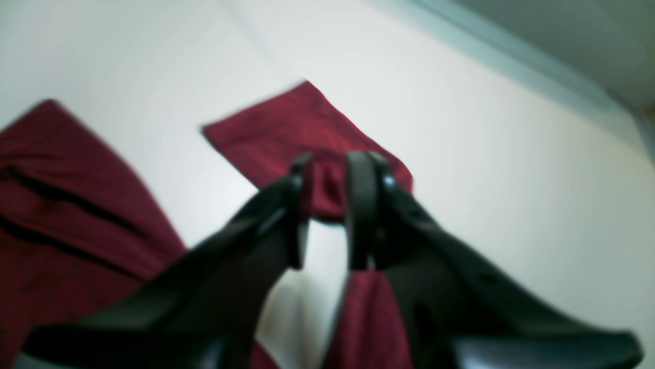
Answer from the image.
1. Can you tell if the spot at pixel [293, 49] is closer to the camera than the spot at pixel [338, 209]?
no
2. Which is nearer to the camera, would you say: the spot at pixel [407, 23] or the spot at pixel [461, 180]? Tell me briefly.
The spot at pixel [461, 180] is the nearer one.
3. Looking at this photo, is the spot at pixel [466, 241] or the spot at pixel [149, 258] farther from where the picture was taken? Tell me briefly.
The spot at pixel [466, 241] is further away.
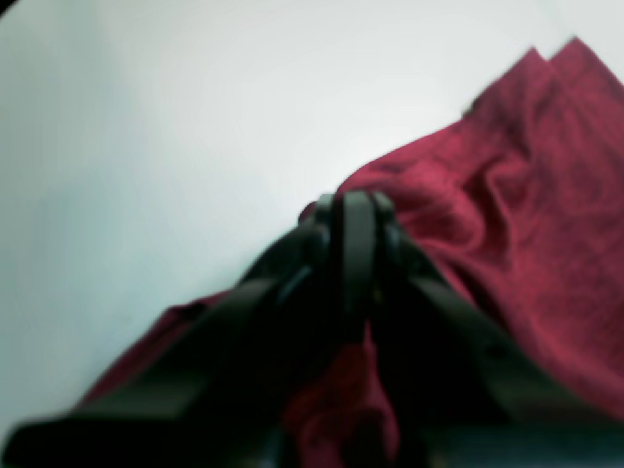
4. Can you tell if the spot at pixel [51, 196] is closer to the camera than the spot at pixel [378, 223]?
no
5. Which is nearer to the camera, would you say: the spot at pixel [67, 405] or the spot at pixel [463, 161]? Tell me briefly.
The spot at pixel [67, 405] is the nearer one.
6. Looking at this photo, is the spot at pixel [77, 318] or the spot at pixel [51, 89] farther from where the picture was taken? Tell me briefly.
The spot at pixel [51, 89] is further away.
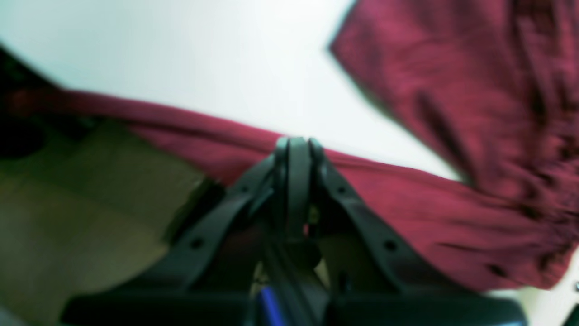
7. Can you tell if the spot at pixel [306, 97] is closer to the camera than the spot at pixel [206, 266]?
no
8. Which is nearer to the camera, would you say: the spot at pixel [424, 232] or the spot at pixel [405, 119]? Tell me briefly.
The spot at pixel [405, 119] is the nearer one.
